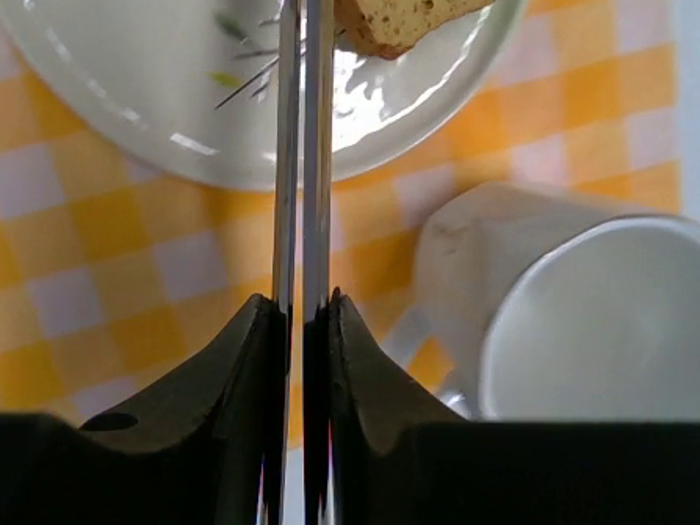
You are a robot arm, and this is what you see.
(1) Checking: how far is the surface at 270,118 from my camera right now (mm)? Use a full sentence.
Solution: The distance from the camera to the surface at 270,118 is 240 mm.
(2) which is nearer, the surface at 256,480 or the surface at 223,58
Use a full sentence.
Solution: Of the surface at 256,480 and the surface at 223,58, the shallower in depth is the surface at 256,480.
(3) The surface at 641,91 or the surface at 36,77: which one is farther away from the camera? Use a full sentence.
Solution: Of the surface at 641,91 and the surface at 36,77, the one with the larger depth is the surface at 641,91.
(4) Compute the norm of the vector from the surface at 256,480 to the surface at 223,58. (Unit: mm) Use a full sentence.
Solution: The real-world distance between the surface at 256,480 and the surface at 223,58 is approximately 175 mm.
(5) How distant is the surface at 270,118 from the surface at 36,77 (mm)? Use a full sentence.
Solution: The distance from the surface at 36,77 to the surface at 270,118 is 89 mm.
